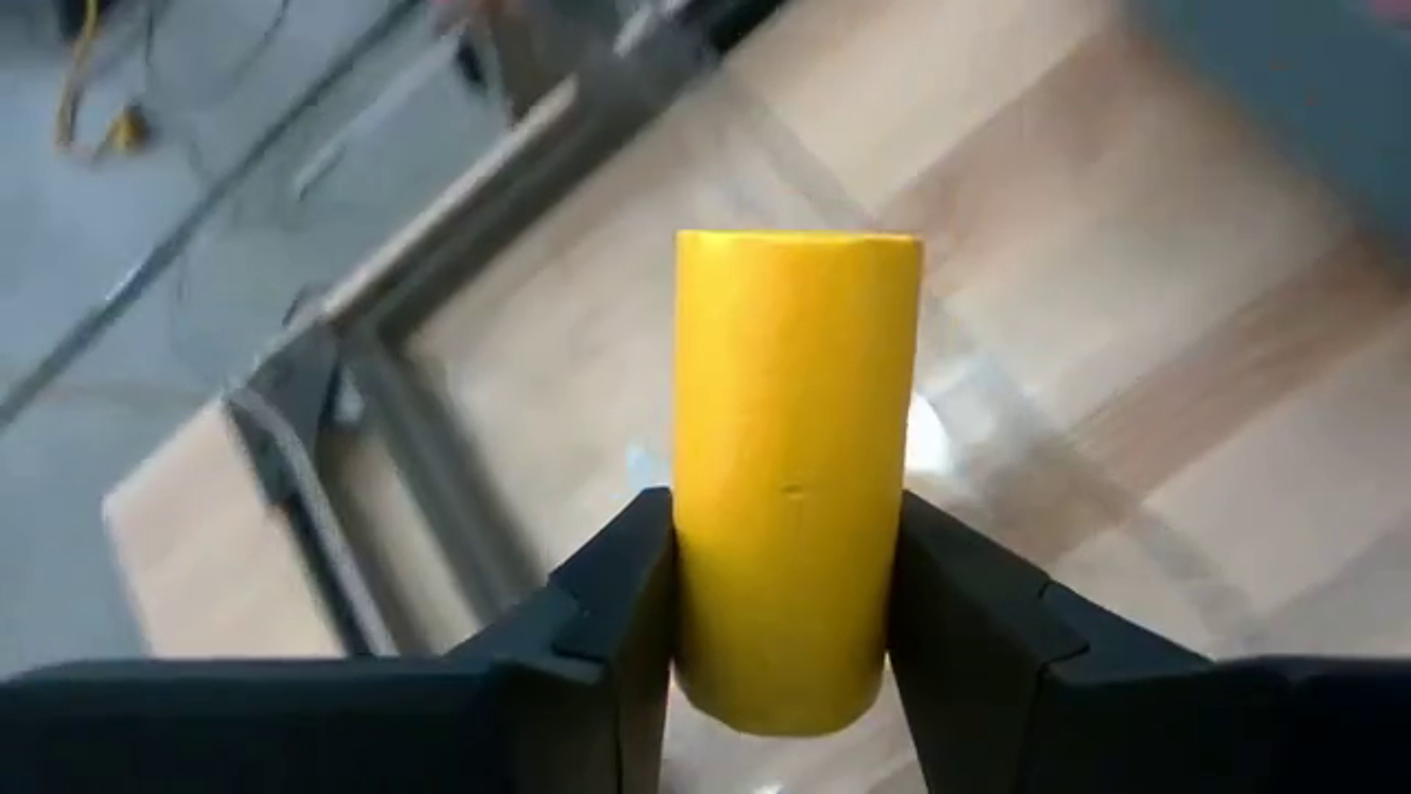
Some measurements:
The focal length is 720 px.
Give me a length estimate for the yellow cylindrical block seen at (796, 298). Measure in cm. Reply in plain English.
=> In real life, the yellow cylindrical block seen at (796, 298) is about 5.8 cm long.
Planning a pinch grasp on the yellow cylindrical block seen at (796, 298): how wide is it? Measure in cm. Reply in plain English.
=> The true width of the yellow cylindrical block seen at (796, 298) is 2.7 cm.
